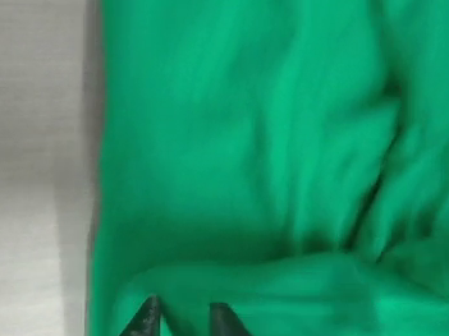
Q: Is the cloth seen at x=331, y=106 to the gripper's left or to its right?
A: right
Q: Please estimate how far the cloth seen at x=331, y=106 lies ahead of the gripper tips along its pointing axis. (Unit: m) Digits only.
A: 0.089
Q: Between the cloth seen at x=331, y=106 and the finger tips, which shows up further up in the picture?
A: the cloth seen at x=331, y=106
